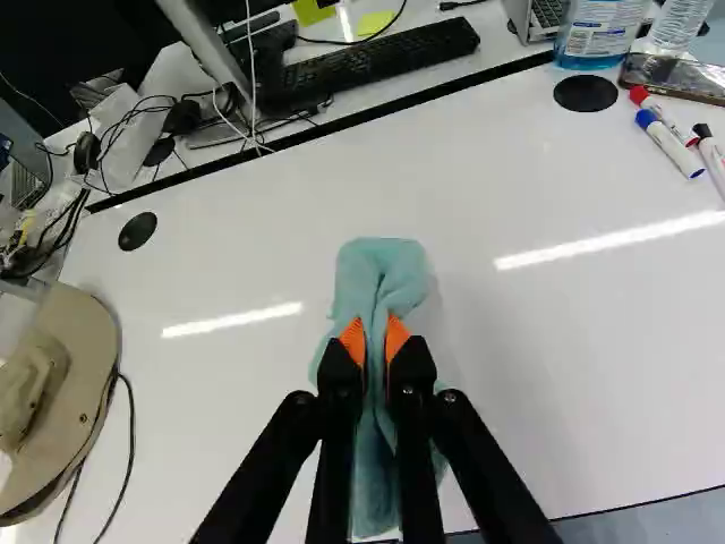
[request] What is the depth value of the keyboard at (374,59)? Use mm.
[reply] roughly 520 millimetres
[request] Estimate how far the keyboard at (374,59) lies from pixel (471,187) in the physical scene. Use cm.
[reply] roughly 34.9 centimetres
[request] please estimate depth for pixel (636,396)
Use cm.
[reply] roughly 25.7 centimetres
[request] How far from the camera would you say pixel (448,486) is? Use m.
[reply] roughly 0.257 metres
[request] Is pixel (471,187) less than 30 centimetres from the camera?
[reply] no
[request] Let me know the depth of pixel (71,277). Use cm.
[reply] roughly 52.3 centimetres
